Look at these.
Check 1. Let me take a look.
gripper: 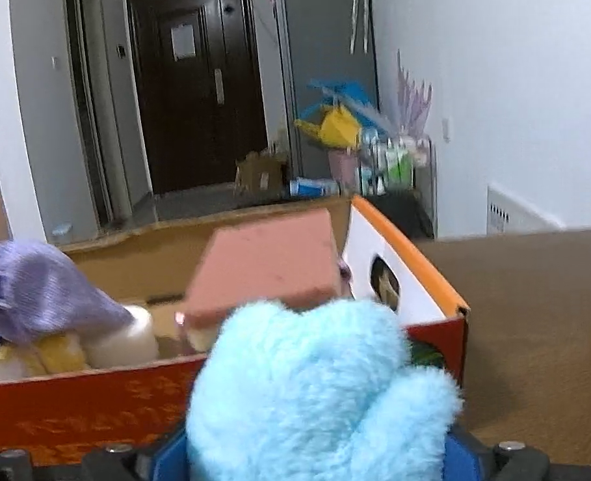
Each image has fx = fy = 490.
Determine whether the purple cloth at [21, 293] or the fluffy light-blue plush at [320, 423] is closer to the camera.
The fluffy light-blue plush.
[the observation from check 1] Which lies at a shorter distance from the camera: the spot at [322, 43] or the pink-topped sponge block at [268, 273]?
The pink-topped sponge block at [268, 273].
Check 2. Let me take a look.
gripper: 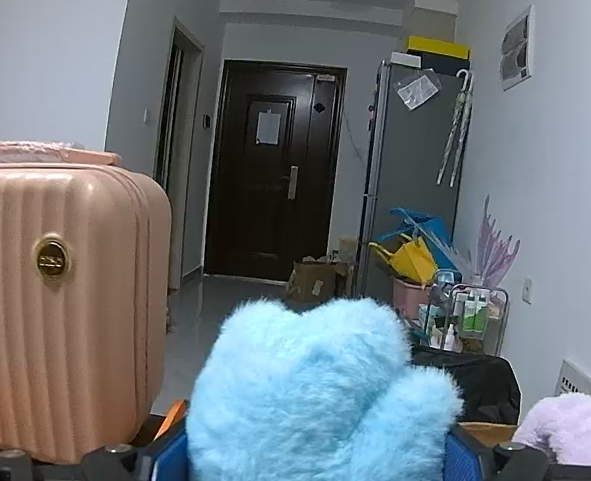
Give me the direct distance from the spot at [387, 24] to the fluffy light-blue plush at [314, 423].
4612 millimeters.
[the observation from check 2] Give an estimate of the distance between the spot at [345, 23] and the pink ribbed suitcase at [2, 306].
4572 millimeters.
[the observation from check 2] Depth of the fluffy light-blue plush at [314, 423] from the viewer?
120 millimeters.
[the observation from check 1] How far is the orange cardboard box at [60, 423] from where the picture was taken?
190 millimeters.
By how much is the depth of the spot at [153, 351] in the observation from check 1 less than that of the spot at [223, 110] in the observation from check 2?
4302 millimeters.
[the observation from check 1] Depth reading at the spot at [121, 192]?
3788 millimeters.
